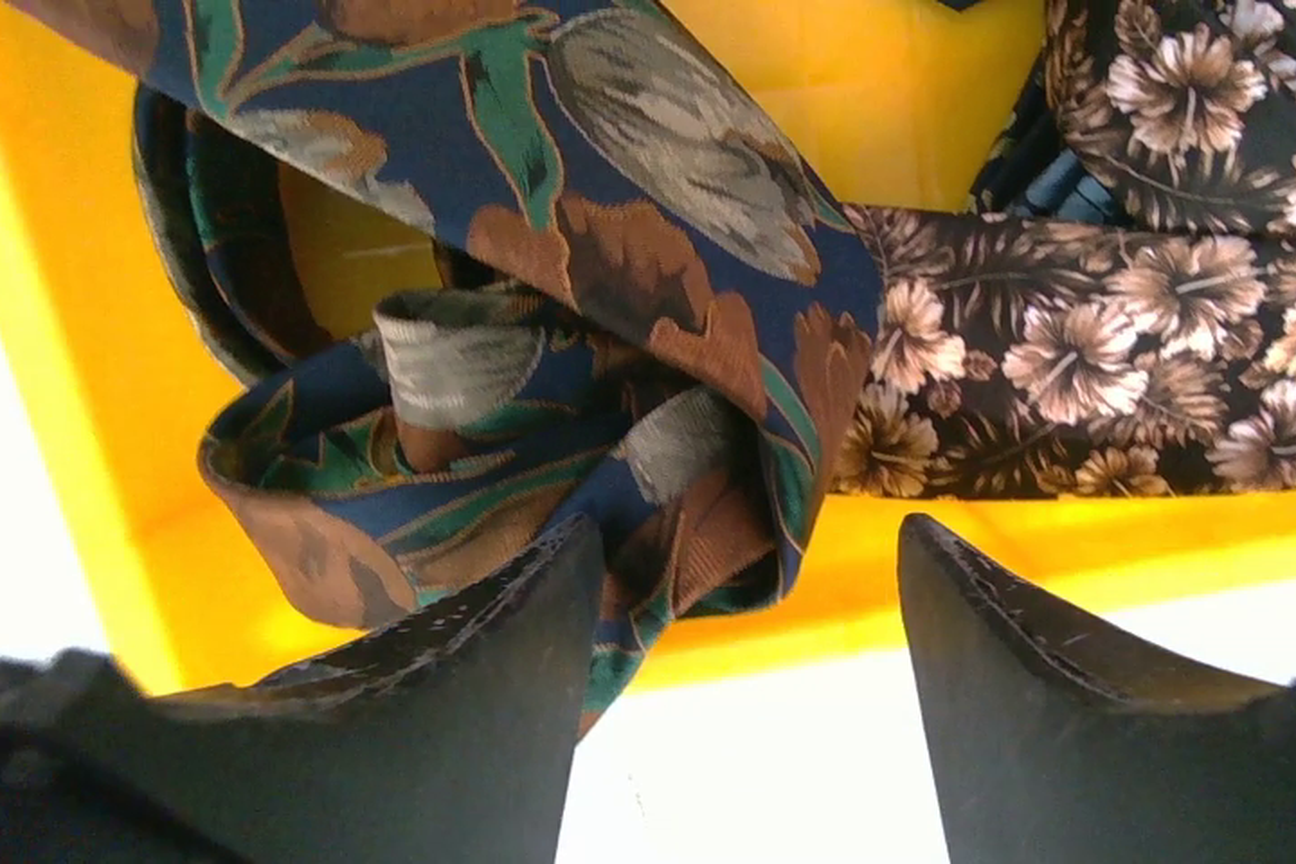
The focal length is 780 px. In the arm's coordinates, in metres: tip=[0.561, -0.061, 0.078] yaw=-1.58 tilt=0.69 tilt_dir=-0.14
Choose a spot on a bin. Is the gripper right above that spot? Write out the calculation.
Bin: pixel (89, 360)
Going straight down, the gripper lands at: (746, 526)
Offset right in the picture ~ -0.117 m
Offset up in the picture ~ 0.034 m
Picture right, in the arm's axes = (cos(yaw), sin(yaw)) = (cos(-1.58), sin(-1.58)) = (-0.009, -1.000)
Picture up, in the arm's axes = (-sin(yaw), cos(yaw)) = (1.000, -0.009)
Move = offset right * picture right + offset up * picture up = -0.117 * (-0.009, -1.000) + 0.034 * (1.000, -0.009) = (0.035, 0.117) m
Goal = tip + move = (0.561, -0.061) + (0.035, 0.117) = (0.596, 0.056) m
Length of the move = sqrt(0.035**2 + 0.117**2) = 0.122 m
Lined up (within 0.02 m)? 0.122 >= 0.02, so no
